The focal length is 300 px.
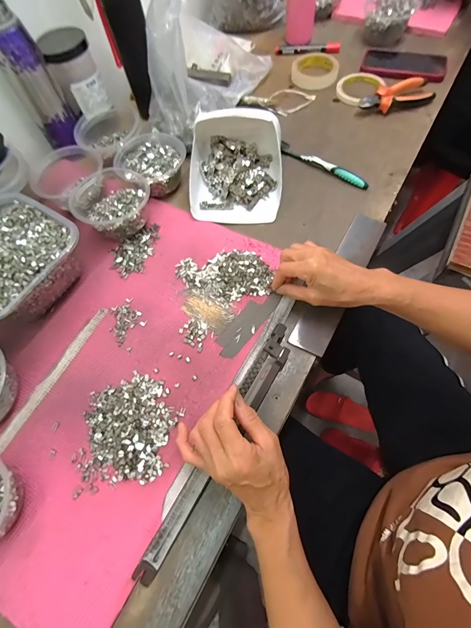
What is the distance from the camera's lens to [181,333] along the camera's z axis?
41.8 centimetres

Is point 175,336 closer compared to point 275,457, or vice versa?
point 275,457

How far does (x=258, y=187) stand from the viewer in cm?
52.1

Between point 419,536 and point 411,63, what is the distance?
902 mm

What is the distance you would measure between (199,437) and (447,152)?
3.848ft

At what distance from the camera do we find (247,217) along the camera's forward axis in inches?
19.97

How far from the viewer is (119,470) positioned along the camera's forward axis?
349mm

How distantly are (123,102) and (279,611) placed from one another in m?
0.877

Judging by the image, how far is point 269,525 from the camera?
0.303 meters

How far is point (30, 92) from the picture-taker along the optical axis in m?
0.495

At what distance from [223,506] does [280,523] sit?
7.1cm

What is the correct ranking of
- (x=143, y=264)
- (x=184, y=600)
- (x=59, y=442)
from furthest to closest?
(x=143, y=264), (x=59, y=442), (x=184, y=600)

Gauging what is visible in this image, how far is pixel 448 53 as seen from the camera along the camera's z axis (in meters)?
0.645

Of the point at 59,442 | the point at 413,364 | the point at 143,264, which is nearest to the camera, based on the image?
the point at 59,442

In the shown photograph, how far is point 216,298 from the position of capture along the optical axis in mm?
437

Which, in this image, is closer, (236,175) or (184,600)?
(184,600)

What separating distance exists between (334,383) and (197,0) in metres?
1.096

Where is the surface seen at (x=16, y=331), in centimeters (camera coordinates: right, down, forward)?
(-30.8, 2.5, 42.9)

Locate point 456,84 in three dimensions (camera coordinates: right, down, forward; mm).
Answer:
(610, -634, 840)

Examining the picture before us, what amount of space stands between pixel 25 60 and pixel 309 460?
786mm

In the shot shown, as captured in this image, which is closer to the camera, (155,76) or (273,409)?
(273,409)

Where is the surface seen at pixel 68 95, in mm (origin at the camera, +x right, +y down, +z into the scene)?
(-303, -398, 554)

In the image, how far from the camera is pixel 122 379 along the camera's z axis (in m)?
0.397
